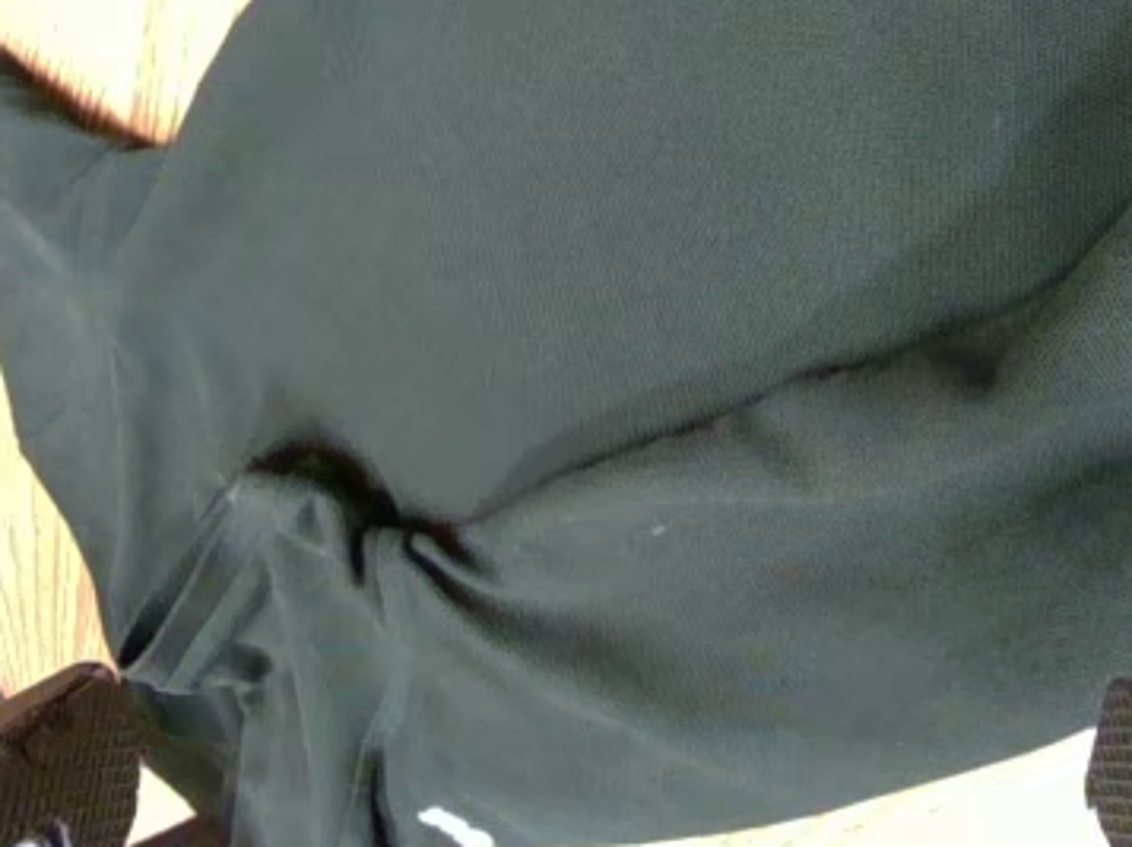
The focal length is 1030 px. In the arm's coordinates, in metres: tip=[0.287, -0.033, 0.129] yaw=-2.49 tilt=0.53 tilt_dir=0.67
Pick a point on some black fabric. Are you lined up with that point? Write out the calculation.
Black fabric: at (867, 242)
Spot straight below the gripper: (972, 264)
Error right in the image ≈ -0.021 m
Error up in the image ≈ 0.000 m
Image right, in the arm's axes = (cos(yaw), sin(yaw)) = (cos(-2.49), sin(-2.49)) = (-0.795, -0.606)
Image up, in the arm's axes = (-sin(yaw), cos(yaw)) = (0.606, -0.795)
Move = error right × image right + error up × image up = -0.021 × (-0.795, -0.606) + 0.000 × (0.606, -0.795) = (0.017, 0.013) m
New position = tip + move = (0.287, -0.033) + (0.017, 0.013) = (0.304, -0.020) m
Length of the move = √(0.017² + 0.013²) = 0.021 m
Lined up (within 0.02 m)? 0.021 ≥ 0.02, so no
